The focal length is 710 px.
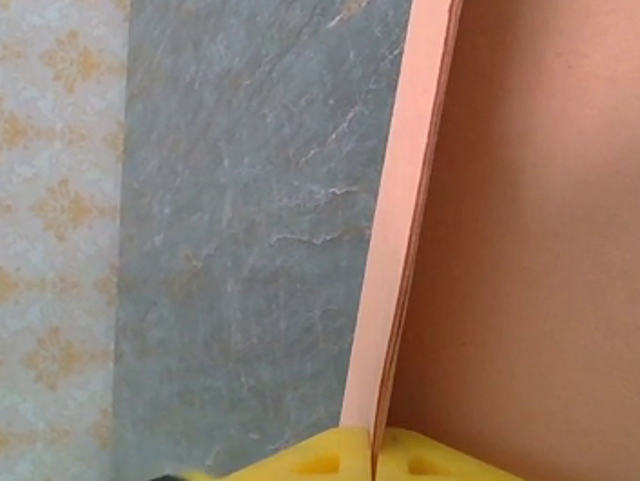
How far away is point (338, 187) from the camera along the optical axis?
0.323 meters

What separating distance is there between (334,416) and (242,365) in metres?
0.101

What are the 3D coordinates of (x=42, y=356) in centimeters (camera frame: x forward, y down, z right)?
(69.9, 10.9, -26.1)

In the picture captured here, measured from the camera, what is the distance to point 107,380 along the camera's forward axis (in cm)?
72.9

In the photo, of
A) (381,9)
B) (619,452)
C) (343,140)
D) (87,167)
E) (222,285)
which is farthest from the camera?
(87,167)

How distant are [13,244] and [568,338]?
67.6 centimetres

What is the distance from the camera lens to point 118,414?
62.5 centimetres

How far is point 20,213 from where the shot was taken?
2.239 feet

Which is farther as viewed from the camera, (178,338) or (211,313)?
(178,338)

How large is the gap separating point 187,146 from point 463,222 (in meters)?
0.428

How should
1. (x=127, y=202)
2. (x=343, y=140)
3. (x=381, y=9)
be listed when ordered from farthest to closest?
(x=127, y=202)
(x=343, y=140)
(x=381, y=9)

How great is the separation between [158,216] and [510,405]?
48.7cm

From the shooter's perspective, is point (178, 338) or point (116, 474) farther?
point (116, 474)

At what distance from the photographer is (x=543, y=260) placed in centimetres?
8.2

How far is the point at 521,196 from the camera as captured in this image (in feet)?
0.274

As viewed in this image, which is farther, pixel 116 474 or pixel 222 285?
pixel 116 474

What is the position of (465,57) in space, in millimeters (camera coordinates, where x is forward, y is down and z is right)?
(88, -23, 18)

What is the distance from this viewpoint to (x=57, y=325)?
704mm

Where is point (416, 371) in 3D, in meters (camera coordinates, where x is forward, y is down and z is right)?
(0.094, 0.017, 0.013)

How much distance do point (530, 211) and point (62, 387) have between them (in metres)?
0.696

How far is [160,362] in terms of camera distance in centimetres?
53.3

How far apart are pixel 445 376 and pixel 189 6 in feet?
1.522

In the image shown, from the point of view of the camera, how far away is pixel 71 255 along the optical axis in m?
0.707
